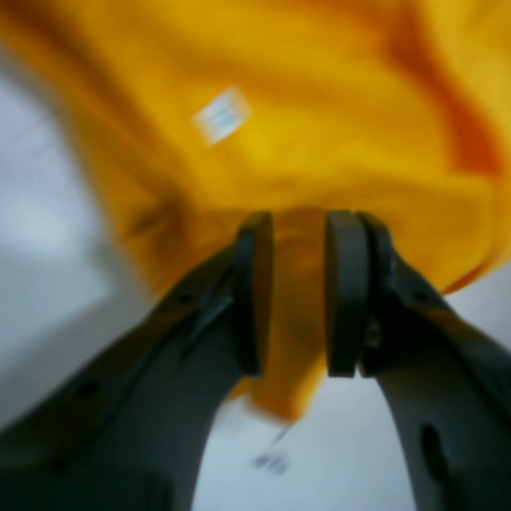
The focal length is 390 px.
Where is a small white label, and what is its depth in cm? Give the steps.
Pixel: (220, 114)
Endpoints: (201, 131), (246, 99)
Size in the image = sqrt((246 - 201)^2 + (131 - 99)^2) = 55 px
True size ≈ 2.0 cm
Distance = focal length * true size / size in the image = 390 * 2.0 / 55 = 14.2 cm
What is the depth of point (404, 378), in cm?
8.6
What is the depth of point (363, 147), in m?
0.14
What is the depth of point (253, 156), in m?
0.14
